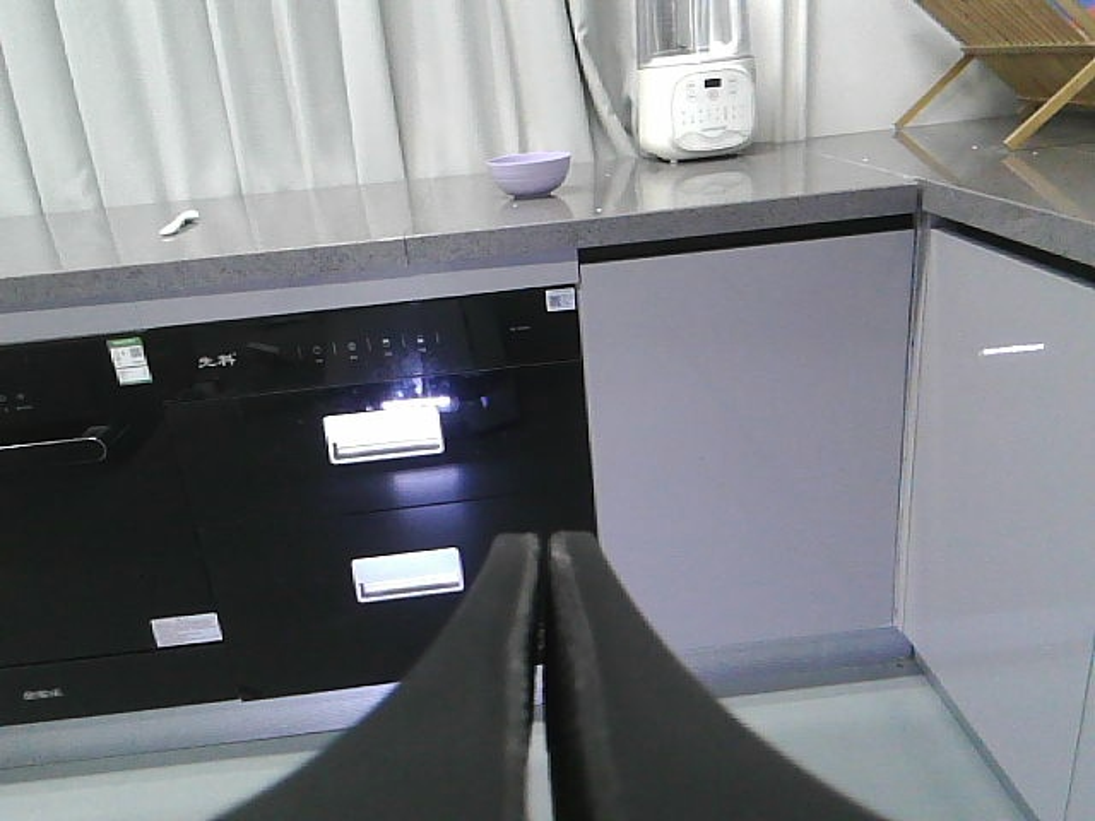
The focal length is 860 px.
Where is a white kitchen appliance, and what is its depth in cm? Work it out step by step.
Location: (697, 77)
Edges: (637, 81), (753, 81)
Size in pixels = 753 - 637 = 116 px
Actual size ~ 19.9 cm
Distance from the camera = focal length * actual size / size in pixels = 860 * 19.9 / 116 = 147.5 cm
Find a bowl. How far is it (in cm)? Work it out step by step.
Location: (522, 175)
Edges: (493, 178), (566, 171)
Size in pixels = sqrt((566 - 493)**2 + (178 - 171)**2) = 73 px
Actual size ~ 11.9 cm
Distance from the camera = focal length * actual size / size in pixels = 860 * 11.9 / 73 = 140.2 cm
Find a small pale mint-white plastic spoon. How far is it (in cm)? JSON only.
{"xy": [183, 218], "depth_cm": 139.5}
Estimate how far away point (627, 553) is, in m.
1.32
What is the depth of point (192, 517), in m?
1.27
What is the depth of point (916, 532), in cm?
131.0
